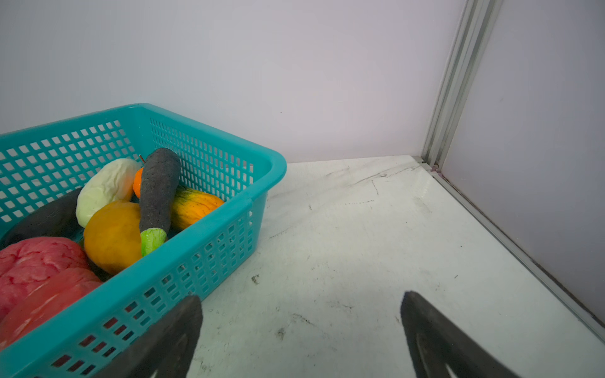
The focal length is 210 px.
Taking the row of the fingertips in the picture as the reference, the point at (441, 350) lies below it.
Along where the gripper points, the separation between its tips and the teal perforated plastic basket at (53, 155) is 9 inches.
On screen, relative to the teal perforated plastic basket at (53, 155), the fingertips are lower.
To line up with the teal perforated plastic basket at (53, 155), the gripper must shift left.
